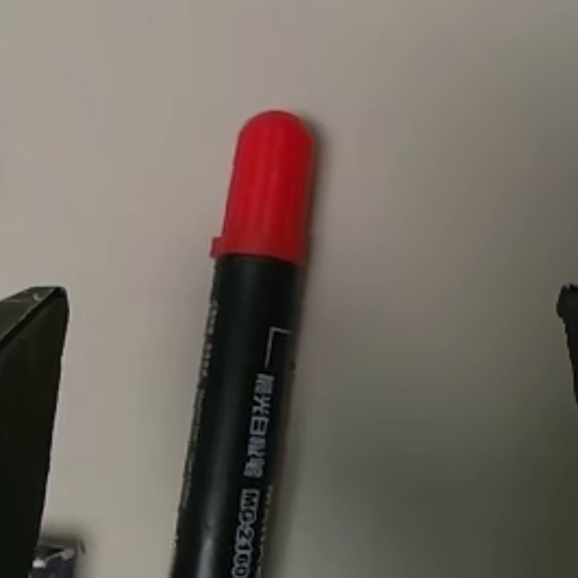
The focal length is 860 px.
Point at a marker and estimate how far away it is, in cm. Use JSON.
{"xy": [257, 253], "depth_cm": 18.1}
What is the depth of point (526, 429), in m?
0.182
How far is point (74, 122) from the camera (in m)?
0.204
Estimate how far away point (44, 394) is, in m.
0.113
